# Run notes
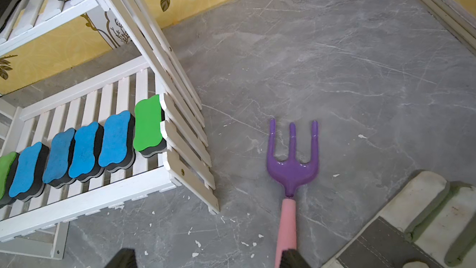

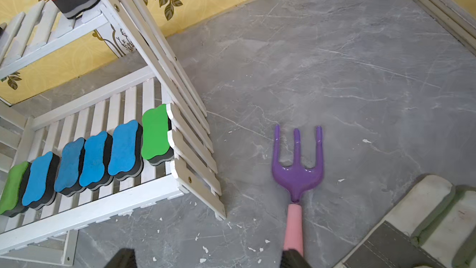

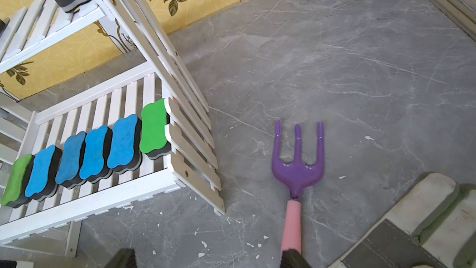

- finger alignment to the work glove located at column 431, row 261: Right: 0.236m; down: 0.143m
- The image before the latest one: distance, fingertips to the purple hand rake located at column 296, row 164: 0.301m
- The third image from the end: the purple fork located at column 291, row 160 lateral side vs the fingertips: Right
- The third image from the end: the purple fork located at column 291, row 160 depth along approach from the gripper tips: 0.234m
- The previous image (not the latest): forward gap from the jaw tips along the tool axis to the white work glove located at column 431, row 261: 0.110m
